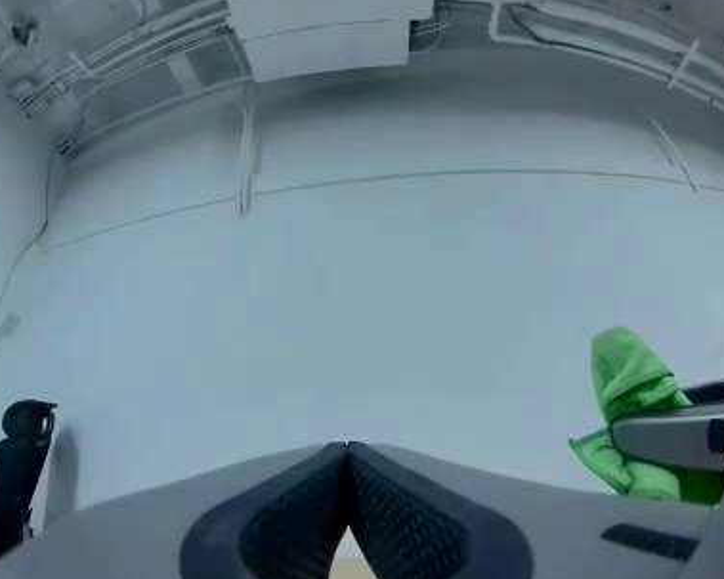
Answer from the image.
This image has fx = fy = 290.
> Depth to the spot at pixel (123, 257), please. Round it.
119 centimetres.
> i need the depth for the spot at pixel (251, 239)
Round it.
115 centimetres.
> Based on this photo, what's the distance between the spot at pixel (155, 199) and the spot at pixel (428, 130)? Round it.
148 centimetres.
> Depth estimate for the spot at pixel (428, 130), please. Round it.
135 centimetres.
